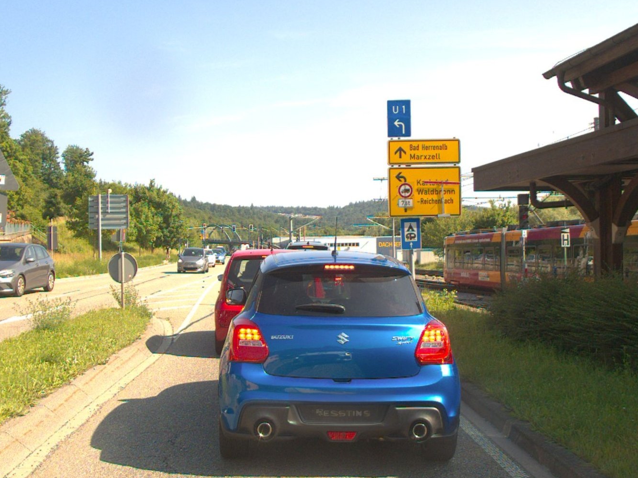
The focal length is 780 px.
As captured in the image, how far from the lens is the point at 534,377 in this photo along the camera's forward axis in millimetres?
8028

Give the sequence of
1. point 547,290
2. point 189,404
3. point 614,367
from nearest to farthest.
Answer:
point 189,404
point 614,367
point 547,290

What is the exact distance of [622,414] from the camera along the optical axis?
595cm

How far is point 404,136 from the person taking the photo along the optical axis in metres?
19.5

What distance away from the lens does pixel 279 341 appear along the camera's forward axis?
5289mm

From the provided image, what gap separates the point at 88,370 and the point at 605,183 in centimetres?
887

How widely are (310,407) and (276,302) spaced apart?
1507 mm

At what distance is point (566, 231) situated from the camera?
100 feet

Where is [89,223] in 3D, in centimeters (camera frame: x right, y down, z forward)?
(-1775, -118, 5905)

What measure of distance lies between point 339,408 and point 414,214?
14509 mm

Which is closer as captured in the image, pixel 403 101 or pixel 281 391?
pixel 281 391

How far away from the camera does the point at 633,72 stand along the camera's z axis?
12.3 m

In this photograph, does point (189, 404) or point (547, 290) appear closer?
point (189, 404)

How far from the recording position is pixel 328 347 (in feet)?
17.0

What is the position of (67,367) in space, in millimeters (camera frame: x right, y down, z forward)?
(-2777, 1347, 8398)

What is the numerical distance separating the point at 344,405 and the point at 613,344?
201 inches

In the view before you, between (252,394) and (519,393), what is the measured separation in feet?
9.98

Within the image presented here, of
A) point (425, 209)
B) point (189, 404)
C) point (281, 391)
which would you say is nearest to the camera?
point (281, 391)

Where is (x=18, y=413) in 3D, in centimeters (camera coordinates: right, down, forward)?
(-243, 134, 613)

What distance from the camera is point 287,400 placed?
5129 millimetres

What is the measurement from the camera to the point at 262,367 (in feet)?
17.2

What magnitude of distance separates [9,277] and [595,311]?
18.1 m
